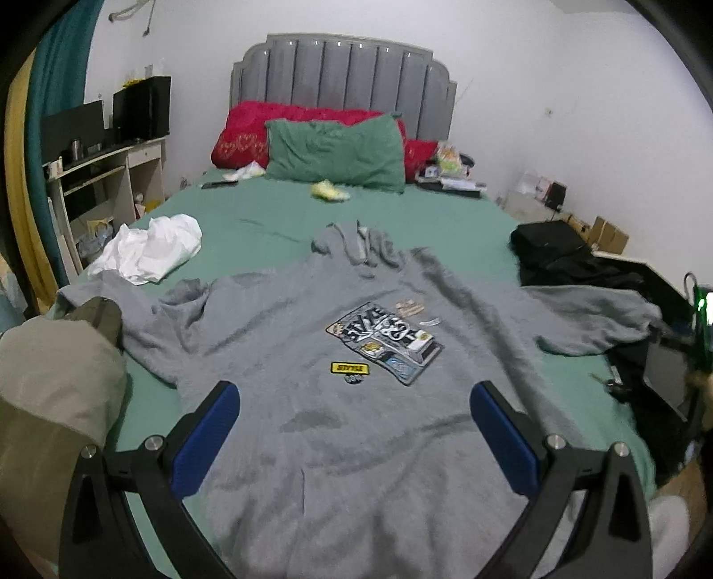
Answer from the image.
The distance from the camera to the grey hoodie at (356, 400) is 310 millimeters.
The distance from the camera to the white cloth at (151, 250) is 452 millimeters.
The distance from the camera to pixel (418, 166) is 1259 millimeters.
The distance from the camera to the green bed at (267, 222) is 709 millimeters.
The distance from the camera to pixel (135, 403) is 249 millimeters.
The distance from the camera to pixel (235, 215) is 741 millimeters.
